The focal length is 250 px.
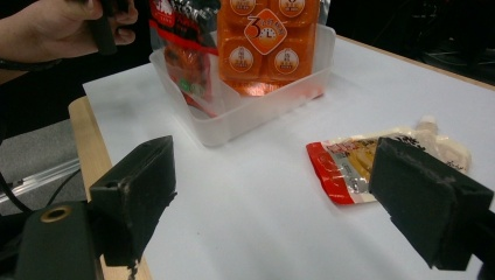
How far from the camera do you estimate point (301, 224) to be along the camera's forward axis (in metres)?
0.241

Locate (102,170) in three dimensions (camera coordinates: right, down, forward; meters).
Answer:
(-0.195, 0.043, 0.343)

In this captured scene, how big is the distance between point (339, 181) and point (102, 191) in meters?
0.234

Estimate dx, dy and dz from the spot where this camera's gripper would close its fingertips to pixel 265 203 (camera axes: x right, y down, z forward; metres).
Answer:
(0.010, 0.059, 0.149)

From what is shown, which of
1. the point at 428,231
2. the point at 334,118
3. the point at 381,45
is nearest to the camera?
the point at 428,231

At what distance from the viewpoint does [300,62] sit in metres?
0.380

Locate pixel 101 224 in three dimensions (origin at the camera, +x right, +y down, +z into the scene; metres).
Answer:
(-0.037, 0.022, 0.064)

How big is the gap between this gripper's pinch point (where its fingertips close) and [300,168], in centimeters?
18.9

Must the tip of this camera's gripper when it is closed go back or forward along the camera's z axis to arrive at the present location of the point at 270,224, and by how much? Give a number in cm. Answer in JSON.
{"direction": "forward", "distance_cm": 13.2}

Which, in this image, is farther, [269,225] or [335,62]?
[335,62]

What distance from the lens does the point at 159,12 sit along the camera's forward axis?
0.863 feet

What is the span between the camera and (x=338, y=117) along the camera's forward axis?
354 millimetres

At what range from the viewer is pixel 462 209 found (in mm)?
59

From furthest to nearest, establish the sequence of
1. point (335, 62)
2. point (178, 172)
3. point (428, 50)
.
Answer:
point (428, 50) → point (335, 62) → point (178, 172)

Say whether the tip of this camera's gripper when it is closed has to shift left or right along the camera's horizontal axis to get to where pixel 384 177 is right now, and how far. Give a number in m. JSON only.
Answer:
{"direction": "right", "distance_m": 0.037}

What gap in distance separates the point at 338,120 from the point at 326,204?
0.457 ft

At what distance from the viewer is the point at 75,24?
28.7cm

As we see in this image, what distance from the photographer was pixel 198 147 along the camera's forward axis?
33.3 centimetres

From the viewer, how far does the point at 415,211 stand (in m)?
0.071

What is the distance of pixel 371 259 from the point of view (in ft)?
0.694

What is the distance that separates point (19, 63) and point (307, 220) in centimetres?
38.7

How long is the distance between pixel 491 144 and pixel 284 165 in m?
0.241

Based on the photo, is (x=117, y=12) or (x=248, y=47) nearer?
(x=117, y=12)

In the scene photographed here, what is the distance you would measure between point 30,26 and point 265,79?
297 mm

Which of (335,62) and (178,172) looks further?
(335,62)

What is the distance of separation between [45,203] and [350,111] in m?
1.303

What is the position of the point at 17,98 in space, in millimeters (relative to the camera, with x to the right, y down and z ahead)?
(-1096, -196, 1207)
